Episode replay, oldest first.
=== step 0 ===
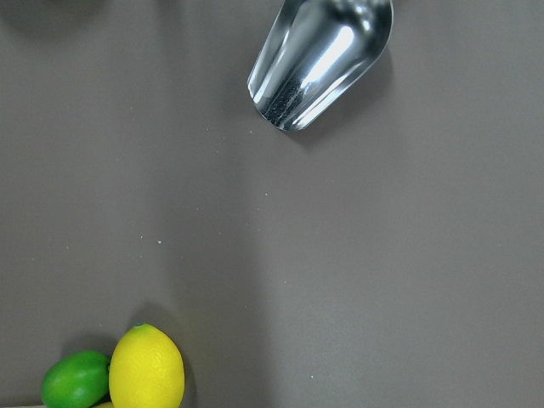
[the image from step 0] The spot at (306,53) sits 36 cm from the camera.
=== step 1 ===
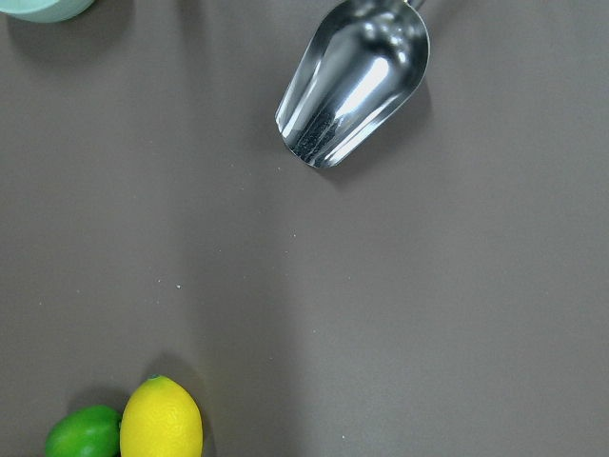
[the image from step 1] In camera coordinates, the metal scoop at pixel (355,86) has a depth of 38 cm.
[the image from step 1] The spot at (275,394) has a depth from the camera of 40 cm.
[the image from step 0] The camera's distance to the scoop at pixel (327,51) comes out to 36 cm.
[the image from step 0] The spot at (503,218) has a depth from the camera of 36 cm.
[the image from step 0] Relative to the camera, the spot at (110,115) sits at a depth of 41 cm.
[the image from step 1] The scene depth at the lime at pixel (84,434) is 37 cm.
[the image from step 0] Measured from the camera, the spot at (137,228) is 40 cm away.
